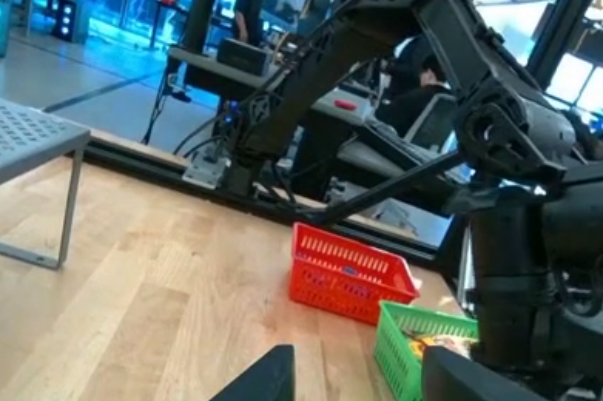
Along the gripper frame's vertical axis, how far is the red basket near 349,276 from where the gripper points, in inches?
down by 5 in

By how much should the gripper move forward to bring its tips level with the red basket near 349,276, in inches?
17 in

